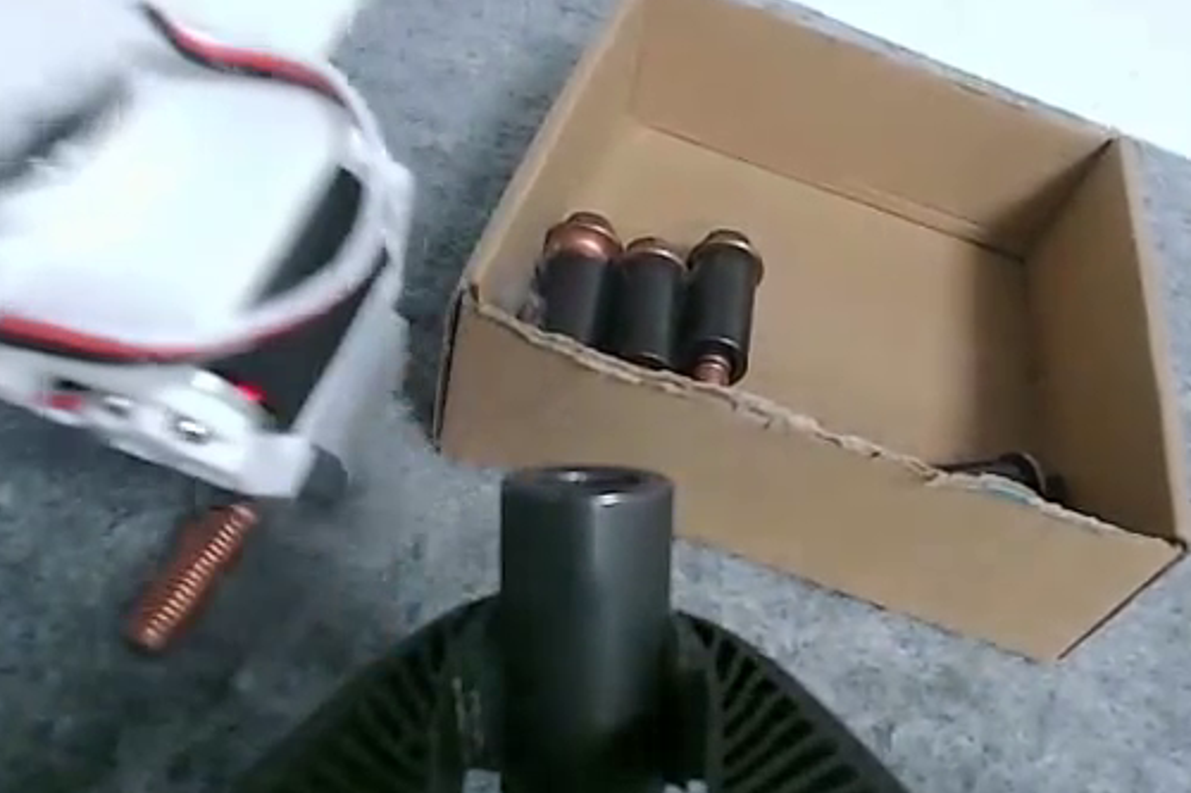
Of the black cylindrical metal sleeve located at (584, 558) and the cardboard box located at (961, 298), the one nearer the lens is the black cylindrical metal sleeve.
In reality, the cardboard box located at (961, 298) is 15 centimeters wide.
